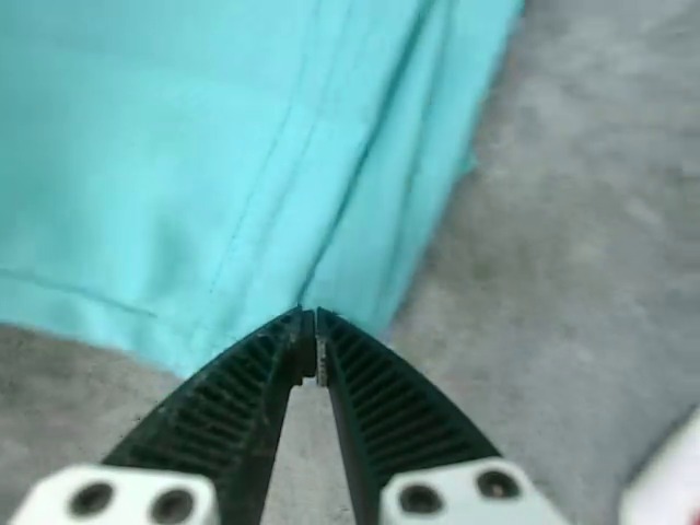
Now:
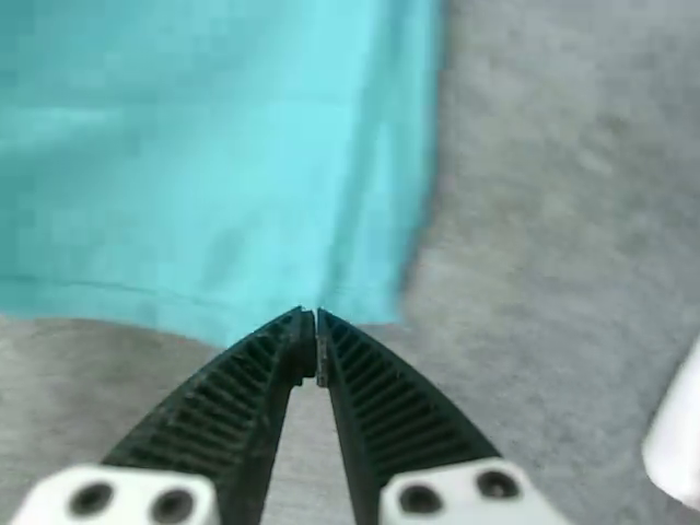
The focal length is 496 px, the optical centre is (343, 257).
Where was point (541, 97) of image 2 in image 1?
[601, 130]
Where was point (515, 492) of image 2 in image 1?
on the gripper
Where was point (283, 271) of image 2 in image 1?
[260, 287]
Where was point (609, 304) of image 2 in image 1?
[617, 360]
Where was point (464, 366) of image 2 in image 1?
hidden
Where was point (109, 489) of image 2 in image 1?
on the gripper
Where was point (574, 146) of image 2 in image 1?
[624, 190]
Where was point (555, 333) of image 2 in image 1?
[552, 382]
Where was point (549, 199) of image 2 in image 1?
[581, 245]
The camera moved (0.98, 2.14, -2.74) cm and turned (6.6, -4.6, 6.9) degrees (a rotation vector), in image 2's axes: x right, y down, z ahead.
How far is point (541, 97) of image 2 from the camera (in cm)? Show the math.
Same point in image 1: (601, 130)
Lens distortion: small
Corrected for the turn = (601, 130) rotated by (-6.6, 4.6, -6.9) degrees = (632, 152)
Shift in x = 632 - 541 = 91 px
Pixels from centre = 632 - 343 = 289 px
Depth = (focal length * move right - pixels from centre * move ahead) / shift = (496 * 0.98 - 289 * (-2.74)) / 91 = (486.08 - (-791.86)) / 91 = 1277.94 / 91 = 14.0 cm
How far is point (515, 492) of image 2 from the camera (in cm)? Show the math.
Same point in image 1: it moves with the camera, so can't triangulate
Estimated depth ~ 7.6 cm
